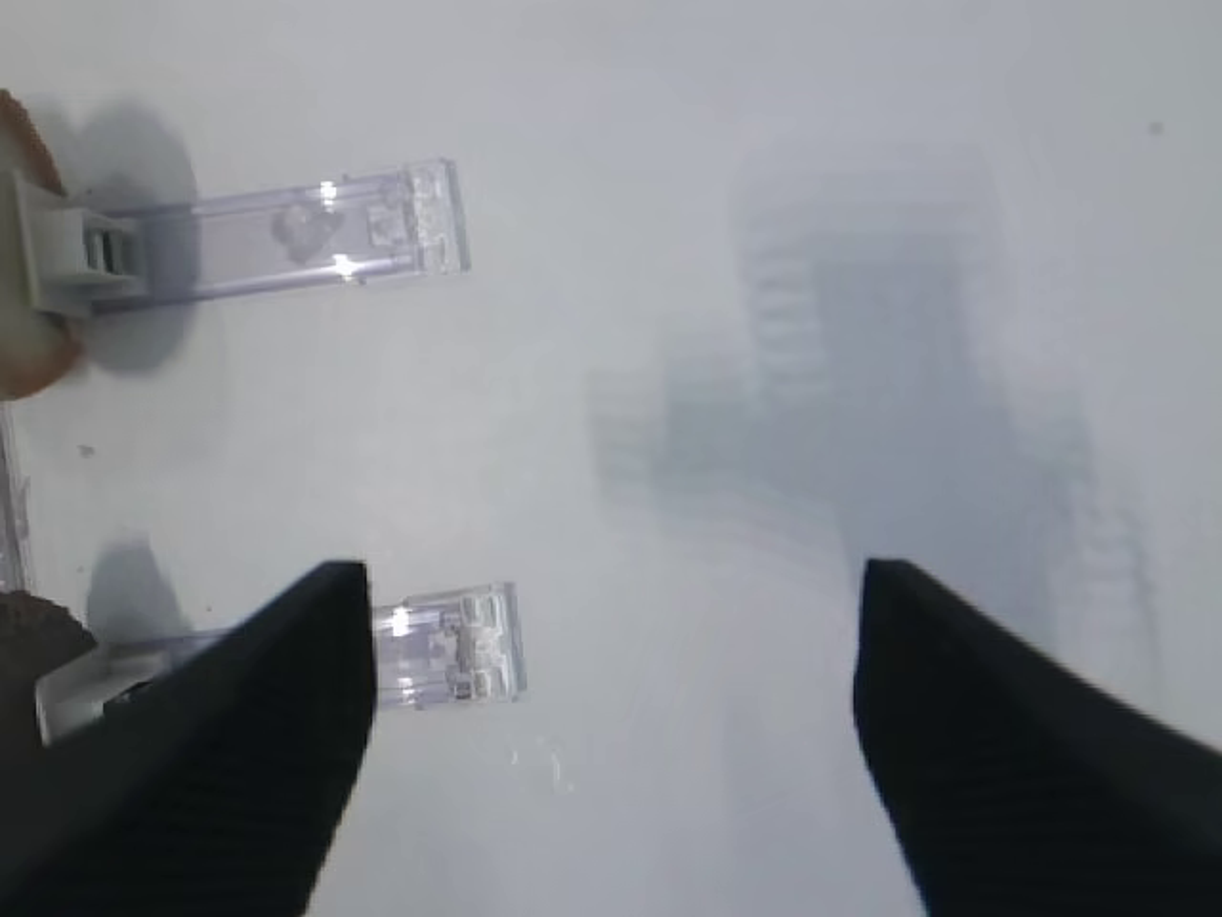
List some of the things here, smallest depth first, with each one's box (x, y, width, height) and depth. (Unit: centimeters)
- beige round object: [0, 90, 82, 309]; 27.9 cm
- dark brown round object: [0, 592, 95, 178]; 28.5 cm
- clear plastic strip: [94, 160, 376, 153]; 32.0 cm
- clear plastic strip: [109, 583, 418, 126]; 32.8 cm

